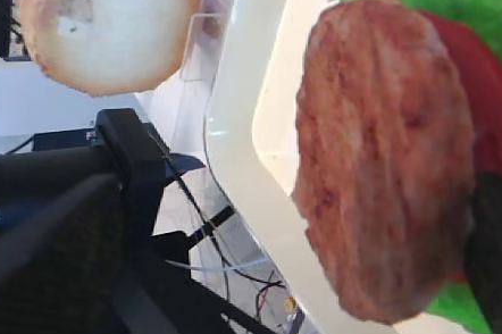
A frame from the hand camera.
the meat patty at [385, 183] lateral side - Right
